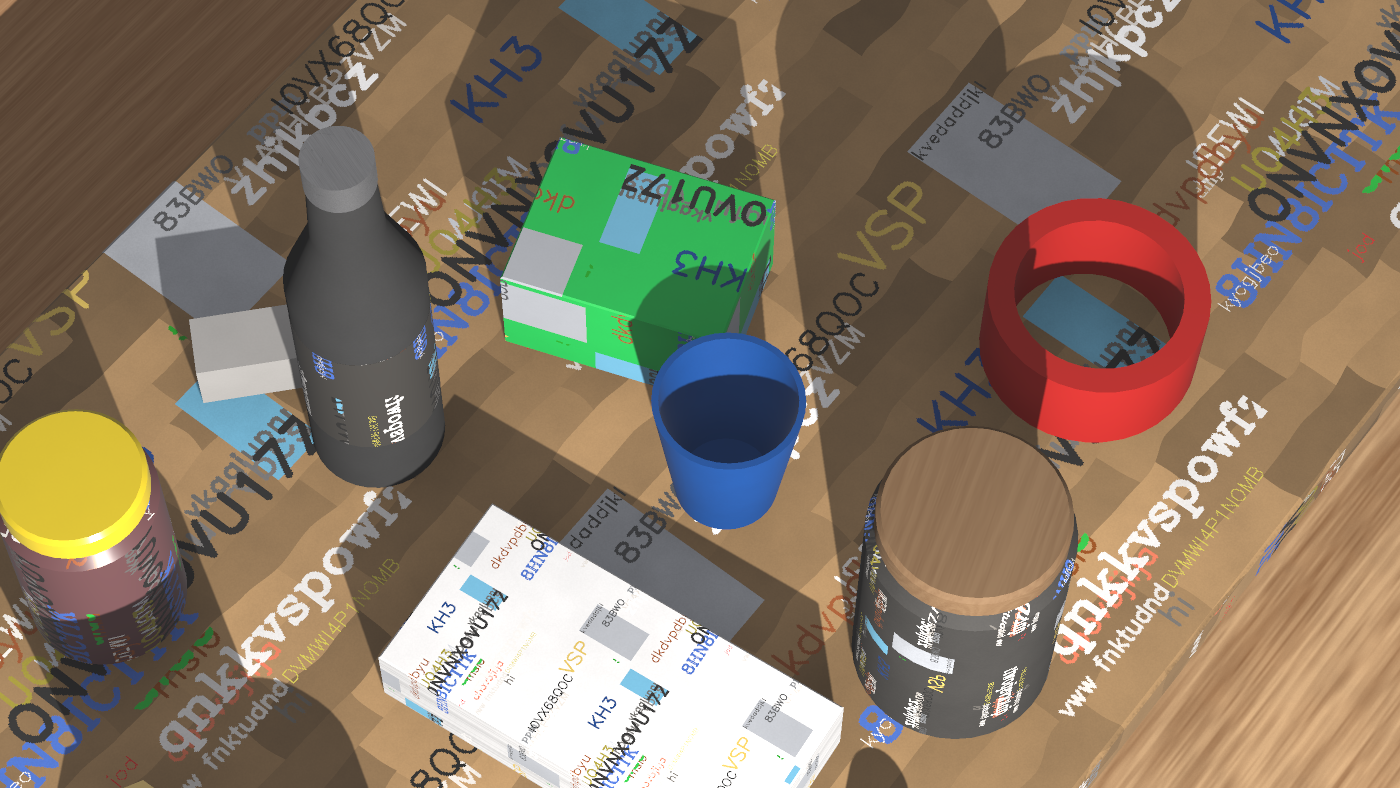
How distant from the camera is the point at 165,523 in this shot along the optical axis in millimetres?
1485

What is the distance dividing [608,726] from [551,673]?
0.113 feet

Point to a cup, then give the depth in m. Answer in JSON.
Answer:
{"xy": [727, 422], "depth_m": 1.580}

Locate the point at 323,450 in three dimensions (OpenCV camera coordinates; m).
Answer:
(-0.167, 0.025, 1.572)

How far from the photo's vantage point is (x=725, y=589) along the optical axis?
156.0cm

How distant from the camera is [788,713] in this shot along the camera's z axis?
1.490 meters

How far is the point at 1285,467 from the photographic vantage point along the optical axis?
5.219 feet

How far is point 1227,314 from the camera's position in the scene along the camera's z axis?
162.7cm

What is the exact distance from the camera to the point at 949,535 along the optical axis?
55.87 inches

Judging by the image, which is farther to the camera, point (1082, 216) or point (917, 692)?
point (1082, 216)

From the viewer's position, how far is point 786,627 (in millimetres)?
1552

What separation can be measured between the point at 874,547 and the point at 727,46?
35.0 cm

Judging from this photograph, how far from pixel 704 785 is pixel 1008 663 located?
0.448ft

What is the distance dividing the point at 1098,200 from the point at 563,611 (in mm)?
312

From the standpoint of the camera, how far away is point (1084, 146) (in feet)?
5.477

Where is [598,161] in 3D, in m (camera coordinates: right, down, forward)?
(-0.046, -0.105, 1.594)

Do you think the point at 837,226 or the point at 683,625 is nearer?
the point at 683,625
